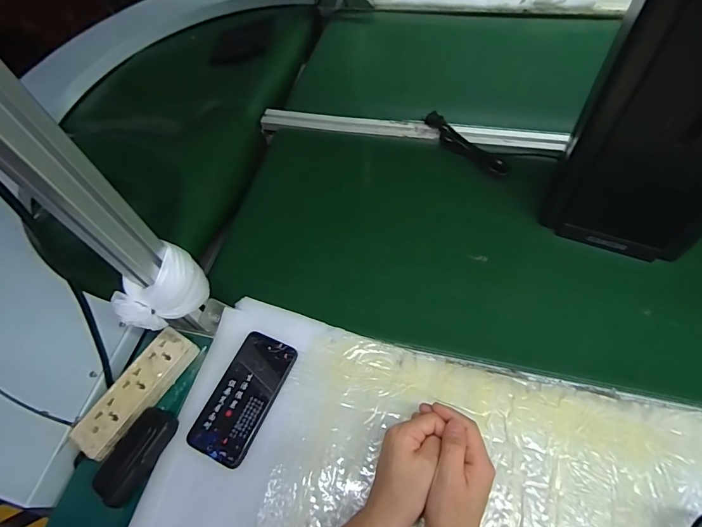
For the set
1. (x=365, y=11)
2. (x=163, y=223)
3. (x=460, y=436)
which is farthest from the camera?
(x=365, y=11)

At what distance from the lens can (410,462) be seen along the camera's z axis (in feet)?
1.291

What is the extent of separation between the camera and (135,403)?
51.1 cm

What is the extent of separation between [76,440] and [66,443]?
1.1 centimetres

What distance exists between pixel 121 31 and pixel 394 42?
710 mm

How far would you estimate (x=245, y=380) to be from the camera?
518 millimetres

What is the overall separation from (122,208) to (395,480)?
0.375 meters

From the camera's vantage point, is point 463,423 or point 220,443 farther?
point 220,443

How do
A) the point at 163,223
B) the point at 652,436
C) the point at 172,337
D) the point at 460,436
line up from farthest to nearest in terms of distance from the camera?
the point at 163,223 → the point at 172,337 → the point at 652,436 → the point at 460,436

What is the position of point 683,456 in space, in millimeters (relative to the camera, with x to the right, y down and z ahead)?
(358, 207, 436)

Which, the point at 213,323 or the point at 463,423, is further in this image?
the point at 213,323

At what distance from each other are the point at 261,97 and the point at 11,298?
0.574 meters

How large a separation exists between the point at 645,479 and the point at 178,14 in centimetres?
138.6

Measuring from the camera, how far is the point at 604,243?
1.954 ft

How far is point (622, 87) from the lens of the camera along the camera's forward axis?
419mm

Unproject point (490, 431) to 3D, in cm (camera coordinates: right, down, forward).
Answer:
(16.3, 19.6, 47.2)

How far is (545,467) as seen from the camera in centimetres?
44.8

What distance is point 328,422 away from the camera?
49.5 centimetres

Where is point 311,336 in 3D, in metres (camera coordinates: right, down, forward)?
(-0.054, 0.099, 0.554)

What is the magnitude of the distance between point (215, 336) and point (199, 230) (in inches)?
9.34

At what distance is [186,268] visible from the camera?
18.41 inches

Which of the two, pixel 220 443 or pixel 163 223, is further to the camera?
pixel 163 223

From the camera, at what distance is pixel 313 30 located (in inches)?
39.71
